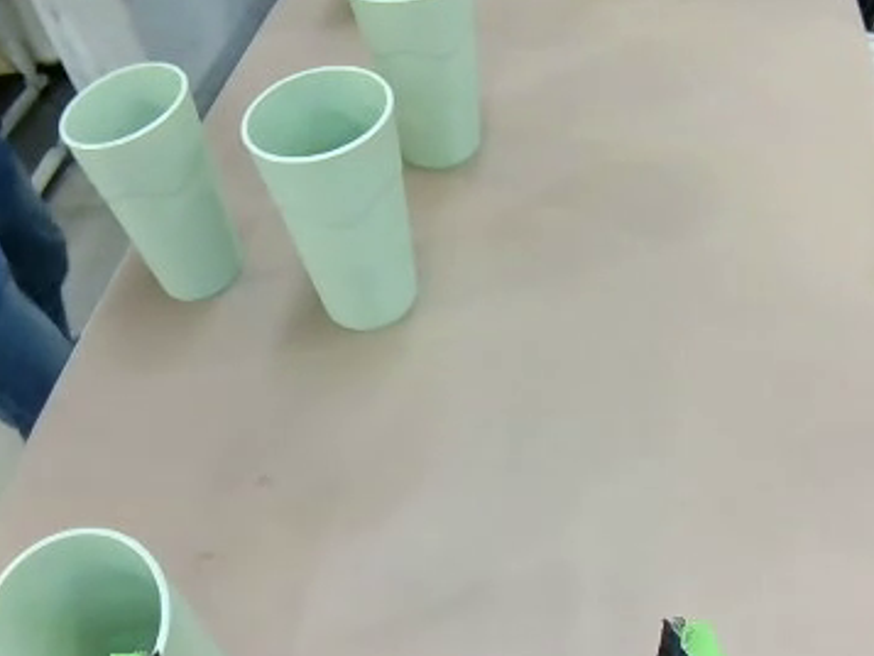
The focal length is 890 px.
Counting pixel columns from the left edge, does the cup at (153, 99) come after the middle column?
No

Is less or more of the cup at (153, 99) found on the photo's right half than on its left half?
Less

